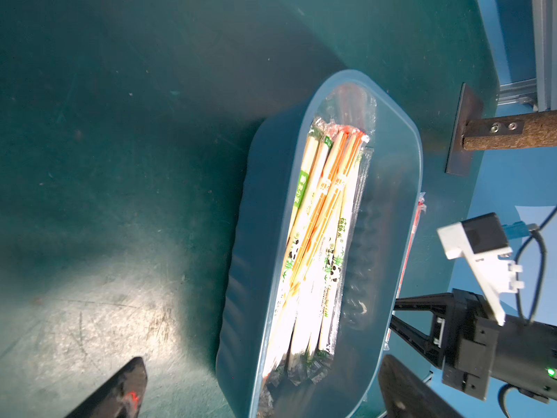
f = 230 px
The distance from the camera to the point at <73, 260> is 11.3 centimetres.
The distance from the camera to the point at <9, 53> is 9.1 centimetres.
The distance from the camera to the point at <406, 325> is 27.0 centimetres.
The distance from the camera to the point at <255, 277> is 13.7 centimetres.
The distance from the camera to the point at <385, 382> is 8.7 centimetres.
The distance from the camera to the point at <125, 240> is 12.7 centimetres.
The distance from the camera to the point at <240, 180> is 17.1 centimetres.
